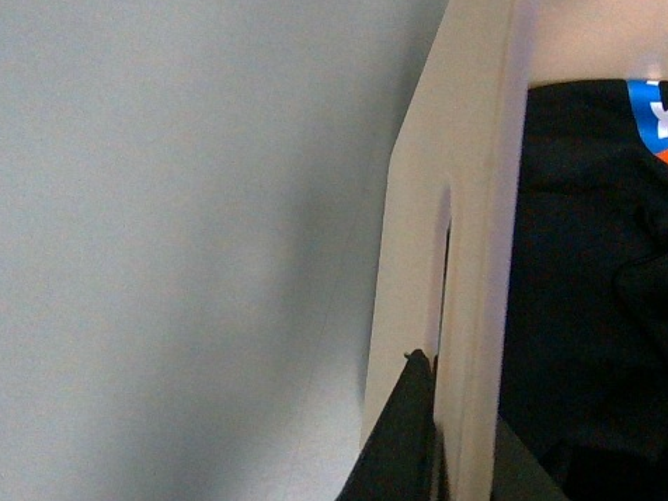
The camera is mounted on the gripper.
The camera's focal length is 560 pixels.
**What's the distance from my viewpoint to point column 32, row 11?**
32.1 cm

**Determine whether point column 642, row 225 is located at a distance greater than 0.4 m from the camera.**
no

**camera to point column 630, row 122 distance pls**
25.5 cm

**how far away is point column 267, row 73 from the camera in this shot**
32.3 cm

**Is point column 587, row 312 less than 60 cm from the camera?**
yes

